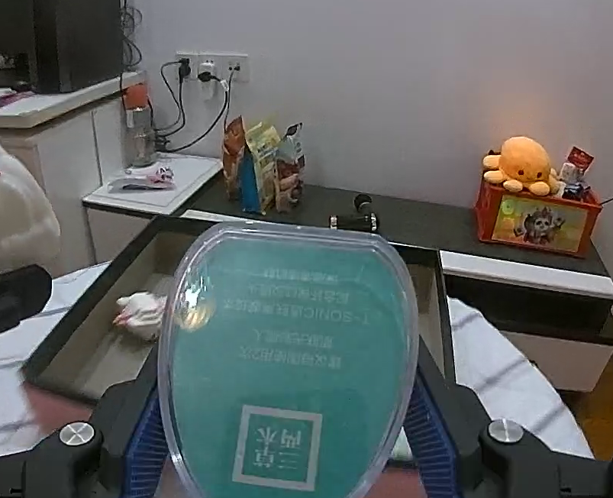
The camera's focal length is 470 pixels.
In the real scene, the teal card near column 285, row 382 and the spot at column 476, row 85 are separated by 1308 millimeters, point to point.
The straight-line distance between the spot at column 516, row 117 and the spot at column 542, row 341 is 625 millimeters.
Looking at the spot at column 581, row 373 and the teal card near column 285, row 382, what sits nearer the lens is the teal card near column 285, row 382.
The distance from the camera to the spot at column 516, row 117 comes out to 1217 millimeters.
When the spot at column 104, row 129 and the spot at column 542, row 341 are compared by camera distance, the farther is the spot at column 104, row 129.
